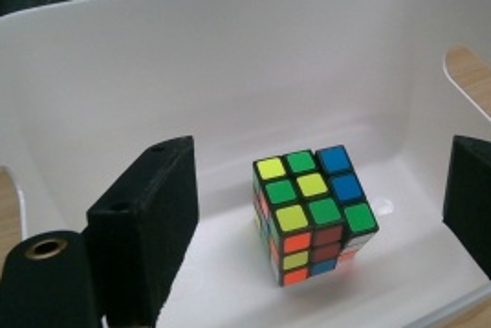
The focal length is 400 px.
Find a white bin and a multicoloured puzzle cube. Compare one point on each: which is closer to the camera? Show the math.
White bin: at (272, 61), depth: about 25.6 cm
Multicoloured puzzle cube: at (316, 220), depth: about 21.0 cm
Comparison: 21.0 < 25.6
Closer: multicoloured puzzle cube
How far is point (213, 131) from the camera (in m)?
0.28
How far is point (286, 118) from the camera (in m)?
0.30
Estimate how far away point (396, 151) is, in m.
0.32
